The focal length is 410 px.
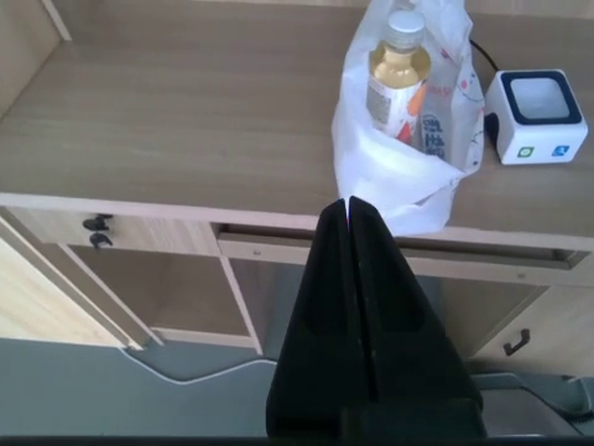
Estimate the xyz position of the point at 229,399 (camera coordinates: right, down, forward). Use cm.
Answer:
(-17.9, 47.1, 107.5)

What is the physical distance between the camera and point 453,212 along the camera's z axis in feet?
1.606

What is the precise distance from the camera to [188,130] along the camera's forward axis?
57.9cm

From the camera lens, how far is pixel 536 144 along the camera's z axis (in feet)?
1.639

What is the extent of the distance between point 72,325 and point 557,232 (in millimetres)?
987

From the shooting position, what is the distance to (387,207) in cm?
44.0

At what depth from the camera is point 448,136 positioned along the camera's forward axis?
1.738 ft

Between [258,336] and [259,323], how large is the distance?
31mm

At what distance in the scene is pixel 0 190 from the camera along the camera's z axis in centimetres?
52.9

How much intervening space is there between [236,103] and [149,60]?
7.67 inches

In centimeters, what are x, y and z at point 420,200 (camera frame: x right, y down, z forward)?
(13.8, -2.5, 45.1)

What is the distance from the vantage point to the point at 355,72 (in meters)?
0.411

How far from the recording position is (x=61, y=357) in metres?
1.158

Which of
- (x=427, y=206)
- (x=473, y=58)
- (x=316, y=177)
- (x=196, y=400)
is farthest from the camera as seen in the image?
(x=196, y=400)

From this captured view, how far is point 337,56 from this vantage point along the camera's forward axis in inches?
26.69

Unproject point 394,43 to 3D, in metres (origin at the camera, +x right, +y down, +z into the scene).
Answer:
(0.100, -0.184, 0.416)

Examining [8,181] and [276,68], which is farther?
[276,68]

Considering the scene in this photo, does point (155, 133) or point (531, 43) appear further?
point (531, 43)

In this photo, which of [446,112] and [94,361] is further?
[94,361]

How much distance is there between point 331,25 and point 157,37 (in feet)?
1.015

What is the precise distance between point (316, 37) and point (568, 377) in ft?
3.528

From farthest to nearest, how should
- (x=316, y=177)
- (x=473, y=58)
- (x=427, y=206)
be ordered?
(x=473, y=58)
(x=316, y=177)
(x=427, y=206)

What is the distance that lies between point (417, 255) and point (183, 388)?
0.813m
